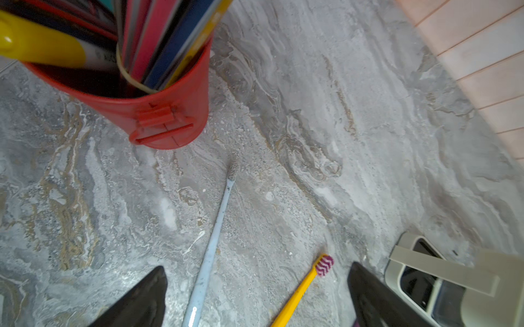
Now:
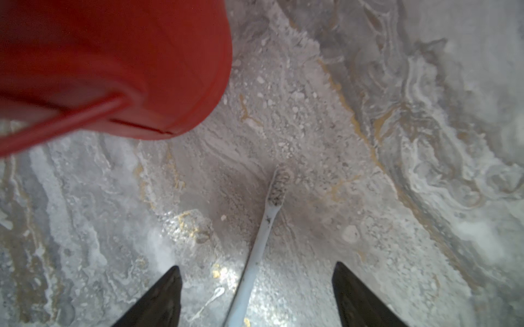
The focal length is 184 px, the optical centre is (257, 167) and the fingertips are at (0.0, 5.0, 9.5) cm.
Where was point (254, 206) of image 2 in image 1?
[220, 184]
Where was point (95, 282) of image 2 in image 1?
[122, 235]
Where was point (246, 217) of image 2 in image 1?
[216, 189]
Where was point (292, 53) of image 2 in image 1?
[237, 111]
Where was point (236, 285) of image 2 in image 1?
[211, 229]
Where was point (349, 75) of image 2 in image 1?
[262, 122]
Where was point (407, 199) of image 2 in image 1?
[293, 178]
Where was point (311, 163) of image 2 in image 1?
[248, 161]
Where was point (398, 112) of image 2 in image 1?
[285, 138]
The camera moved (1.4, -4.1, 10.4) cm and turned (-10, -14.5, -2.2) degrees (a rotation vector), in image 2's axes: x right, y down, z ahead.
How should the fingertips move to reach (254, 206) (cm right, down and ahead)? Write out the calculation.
In image 1: (220, 184)
Lens distortion: small
Without the rotation = (220, 184) rotated by (10, 14.5, 2.2) degrees = (267, 151)
Parallax in y = 151 - 206 = -55 px
Pixels from centre = 151 - 167 = -16 px
Depth = (focal length · move down - pixels from centre · move ahead) / parallax = (184 · (-4.1) - (-16) · 10.4) / (-55) = (-754.4 - (-166.4)) / (-55) = -588 / (-55) = 10.7 cm
Right of the camera = (x - centre x) · depth / focal length = (254 - 257) · 10.7 / 184 = -0.2 cm
Down from the camera = (y - centre y) · depth / focal length = (206 - 167) · 10.7 / 184 = 2.3 cm
Offset = (right, down, depth) - fingertips = (-0.2, 2.3, 10.7) - (0.0, 5.0, 9.5) = (-0.2, -2.7, 1.2) cm
Would closing now pinch that exact spot? no
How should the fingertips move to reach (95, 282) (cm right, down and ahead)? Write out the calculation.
In image 1: (122, 235)
Lens distortion: small
Without the rotation = (122, 235) rotated by (10, 14.5, 2.2) degrees = (186, 190)
Parallax in y = 190 - 282 = -92 px
Pixels from centre = 190 - 167 = 23 px
Depth = (focal length · move down - pixels from centre · move ahead) / parallax = (184 · (-4.1) - 23 · 10.4) / (-92) = (-754.4 - 239.2) / (-92) = -993.6 / (-92) = 10.8 cm
Right of the camera ≈ -9.6 cm
Down from the camera ≈ 6.4 cm
Offset = (right, down, depth) - fingertips = (-9.6, 6.4, 10.8) - (0.0, 5.0, 9.5) = (-9.6, 1.4, 1.3) cm
Would closing now pinch that exact spot? no
